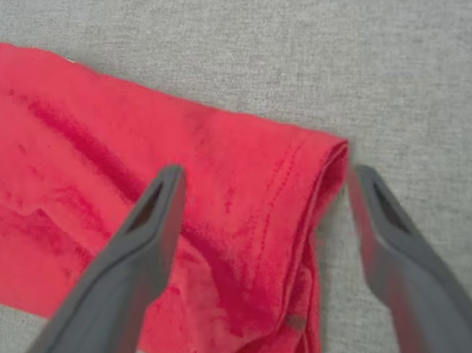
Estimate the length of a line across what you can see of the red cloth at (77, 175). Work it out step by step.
Actual size ≈ 12.6 cm
Endpoints: (30, 312), (112, 77)
Size in the image = √((112 − 30)² + (312 − 77)²) = 249 px
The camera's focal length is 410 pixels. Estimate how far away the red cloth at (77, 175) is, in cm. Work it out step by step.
Depth = focal length × actual size / size in the image = 410 × 12.6 / 249 = 20.7 cm
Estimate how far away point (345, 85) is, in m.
0.180
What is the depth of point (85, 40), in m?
0.243
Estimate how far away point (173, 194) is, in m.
0.093
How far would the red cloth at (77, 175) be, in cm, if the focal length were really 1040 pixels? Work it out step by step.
Depth = focal length × actual size / size in the image = 1040 × 12.6 / 249 = 52.6 cm
